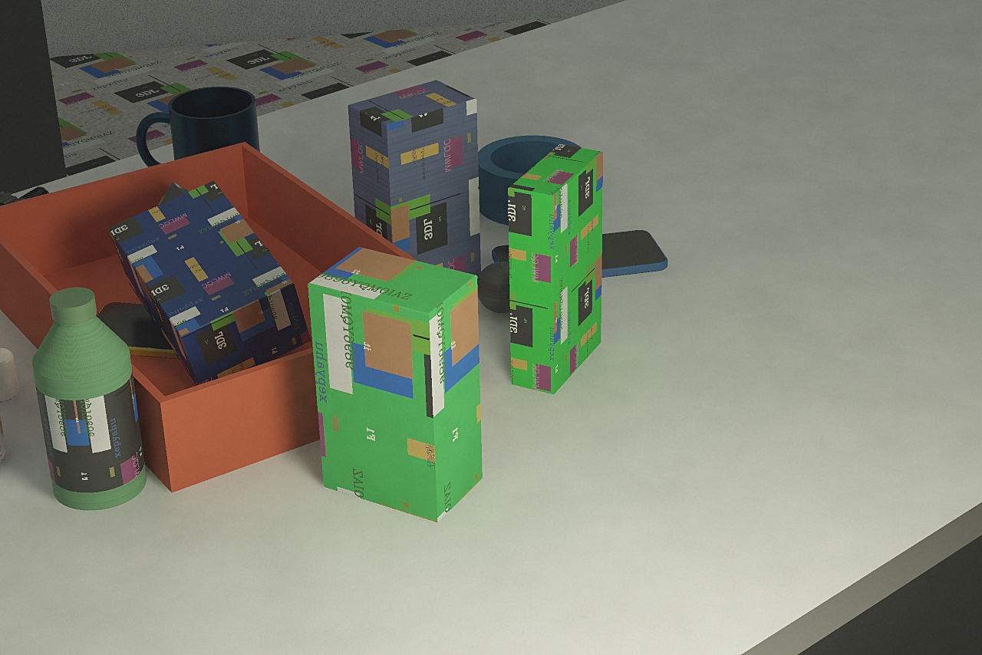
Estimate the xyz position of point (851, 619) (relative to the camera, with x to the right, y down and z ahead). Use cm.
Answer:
(19.6, 15.8, 97.7)

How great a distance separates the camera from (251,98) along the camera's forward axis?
1703 millimetres

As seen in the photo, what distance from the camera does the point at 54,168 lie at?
312.2 cm

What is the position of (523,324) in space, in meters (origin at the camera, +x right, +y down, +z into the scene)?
(0.025, -0.003, 1.373)

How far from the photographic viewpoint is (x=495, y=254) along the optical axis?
5.210 feet

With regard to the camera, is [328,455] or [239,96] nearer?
[328,455]

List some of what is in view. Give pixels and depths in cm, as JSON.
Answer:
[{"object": "box", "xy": [397, 381], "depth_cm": 120.4}]

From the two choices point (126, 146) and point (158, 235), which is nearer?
point (158, 235)

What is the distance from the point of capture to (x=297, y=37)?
4.558 meters

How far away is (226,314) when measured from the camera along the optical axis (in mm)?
1366

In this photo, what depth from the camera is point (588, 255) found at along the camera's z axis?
1.396 meters

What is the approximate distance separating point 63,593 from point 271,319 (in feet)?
0.973

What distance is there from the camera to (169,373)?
56.15 inches

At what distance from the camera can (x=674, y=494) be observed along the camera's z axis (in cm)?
126.9

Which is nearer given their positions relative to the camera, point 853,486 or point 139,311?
point 853,486

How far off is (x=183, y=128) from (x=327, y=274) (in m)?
0.505

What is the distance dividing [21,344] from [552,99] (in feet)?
2.257

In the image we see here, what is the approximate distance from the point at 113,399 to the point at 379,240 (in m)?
0.309
